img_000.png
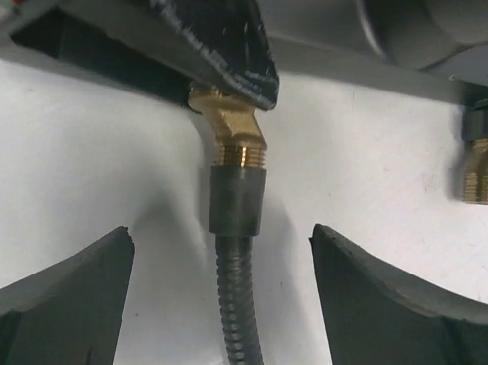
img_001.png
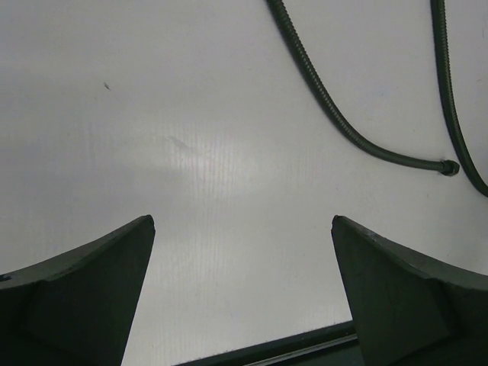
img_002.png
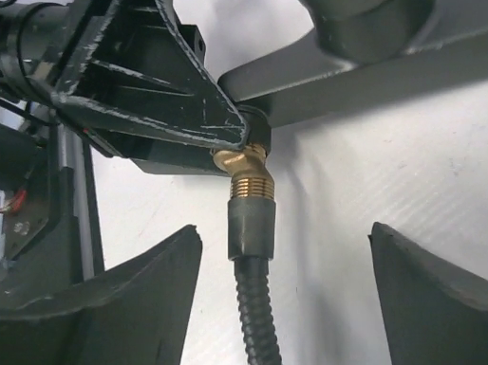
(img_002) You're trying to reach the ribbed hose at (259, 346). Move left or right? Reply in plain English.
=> Should be left.
